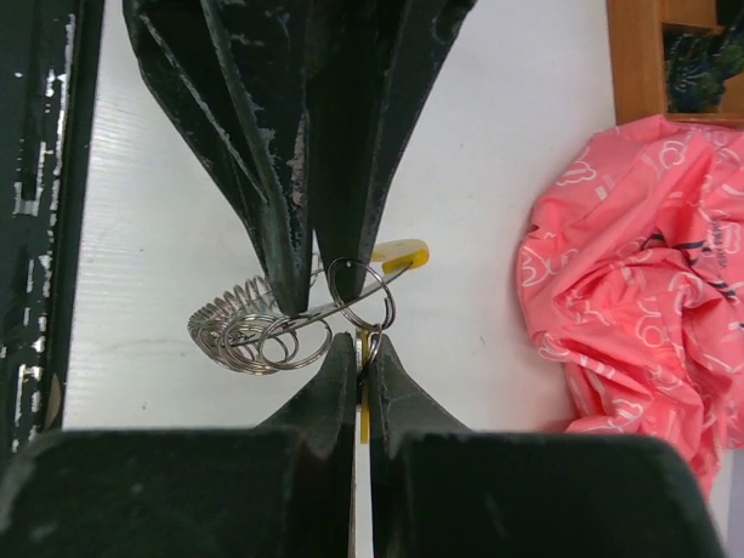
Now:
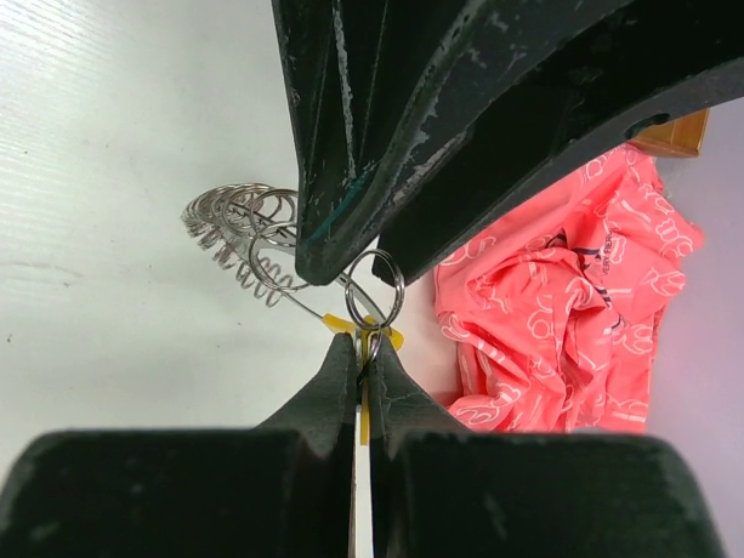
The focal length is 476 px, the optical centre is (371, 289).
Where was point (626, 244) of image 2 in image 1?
[741, 230]
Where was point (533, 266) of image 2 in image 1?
[627, 270]
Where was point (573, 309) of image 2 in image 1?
[685, 309]
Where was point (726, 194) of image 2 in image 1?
out of view
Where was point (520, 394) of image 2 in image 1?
[642, 410]
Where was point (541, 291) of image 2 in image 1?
[642, 295]
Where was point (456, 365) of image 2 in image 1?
[567, 389]
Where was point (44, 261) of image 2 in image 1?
[163, 336]
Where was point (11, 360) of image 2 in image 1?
[147, 425]
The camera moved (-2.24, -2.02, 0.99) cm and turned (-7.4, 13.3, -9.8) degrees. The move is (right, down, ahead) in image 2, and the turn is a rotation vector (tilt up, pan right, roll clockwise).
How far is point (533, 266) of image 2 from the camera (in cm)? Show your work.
In image 1: (627, 270)
Lens distortion: small
With the camera's turn undone = (627, 270) rotated by (7.4, -13.3, 9.8) degrees = (505, 244)
Shift in x = 505 − 533 = -28 px
Pixels from centre = 505 − 371 = 134 px
Depth = (focal length × move right − pixels from centre × move ahead) / shift = (476 × (-2.24) − 134 × 0.99) / (-28) = (-1066.24 − 132.66) / (-28) = -1198.9 / (-28) = 42.8 cm
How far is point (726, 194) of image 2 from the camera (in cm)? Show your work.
In image 1: out of view, so can't triangulate
Estimated depth ≈ 58.5 cm
